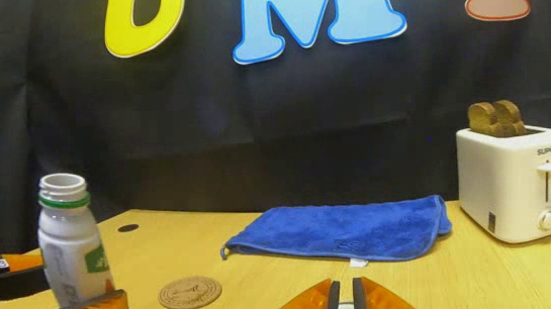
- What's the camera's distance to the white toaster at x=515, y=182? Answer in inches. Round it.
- 12 in
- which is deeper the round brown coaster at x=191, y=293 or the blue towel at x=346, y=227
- The blue towel
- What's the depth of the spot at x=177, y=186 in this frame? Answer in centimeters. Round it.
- 78 cm
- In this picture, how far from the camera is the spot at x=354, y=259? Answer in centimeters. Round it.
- 41 cm
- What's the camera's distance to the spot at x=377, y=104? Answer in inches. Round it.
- 23 in
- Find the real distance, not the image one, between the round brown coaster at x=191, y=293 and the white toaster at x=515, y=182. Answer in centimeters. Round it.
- 45 cm
